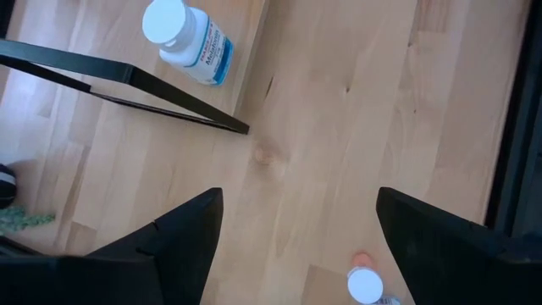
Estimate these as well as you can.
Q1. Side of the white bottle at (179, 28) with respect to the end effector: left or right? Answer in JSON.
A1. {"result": "left"}

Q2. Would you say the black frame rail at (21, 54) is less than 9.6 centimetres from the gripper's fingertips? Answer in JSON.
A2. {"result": false}

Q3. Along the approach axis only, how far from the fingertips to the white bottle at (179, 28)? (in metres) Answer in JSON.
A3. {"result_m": 0.130}

